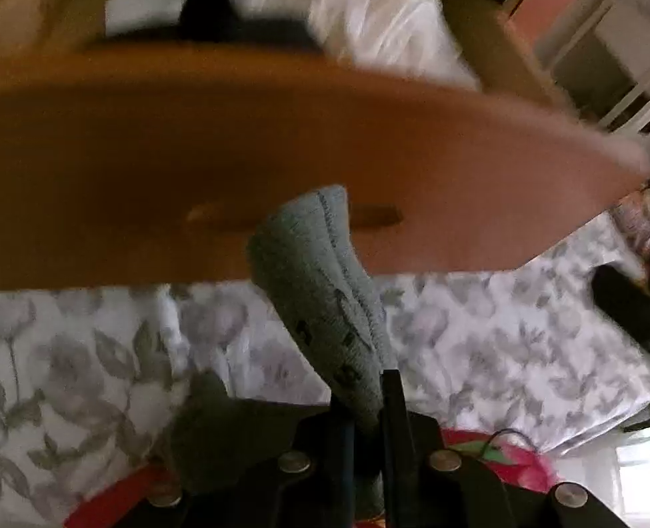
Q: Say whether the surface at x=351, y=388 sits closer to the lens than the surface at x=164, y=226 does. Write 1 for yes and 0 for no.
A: 1
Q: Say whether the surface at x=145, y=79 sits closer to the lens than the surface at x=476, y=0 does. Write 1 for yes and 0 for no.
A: 1
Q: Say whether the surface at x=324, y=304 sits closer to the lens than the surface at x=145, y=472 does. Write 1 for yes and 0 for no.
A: 1
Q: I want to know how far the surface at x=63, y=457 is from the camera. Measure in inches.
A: 10.0
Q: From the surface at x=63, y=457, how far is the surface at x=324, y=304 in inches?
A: 11.9
